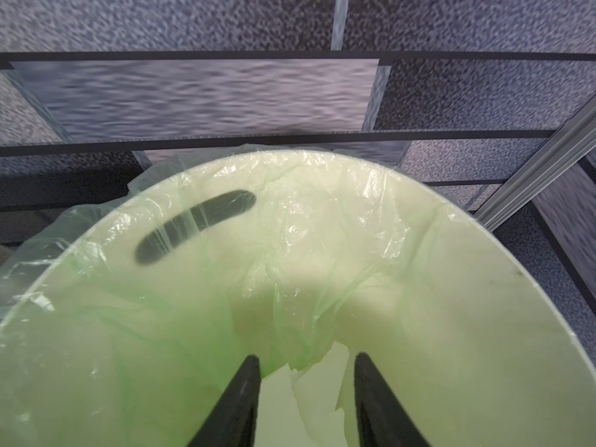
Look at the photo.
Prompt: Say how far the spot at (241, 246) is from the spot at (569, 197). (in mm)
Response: roughly 469 mm

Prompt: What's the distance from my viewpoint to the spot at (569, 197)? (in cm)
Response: roughly 35.5 cm

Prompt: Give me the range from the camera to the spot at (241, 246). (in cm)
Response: roughly 21.2 cm

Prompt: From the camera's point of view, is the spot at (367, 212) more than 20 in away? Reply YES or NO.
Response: NO

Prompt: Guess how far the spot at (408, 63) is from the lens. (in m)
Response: roughly 0.262 m

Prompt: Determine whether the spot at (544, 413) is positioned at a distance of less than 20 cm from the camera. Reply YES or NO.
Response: YES

